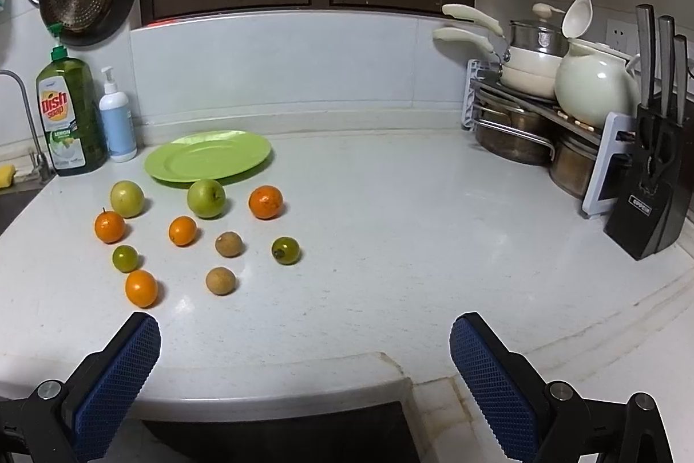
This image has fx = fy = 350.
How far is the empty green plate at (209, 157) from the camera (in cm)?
59.2
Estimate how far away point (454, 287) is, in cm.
32.2
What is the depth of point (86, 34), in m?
0.533
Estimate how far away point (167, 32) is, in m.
0.589
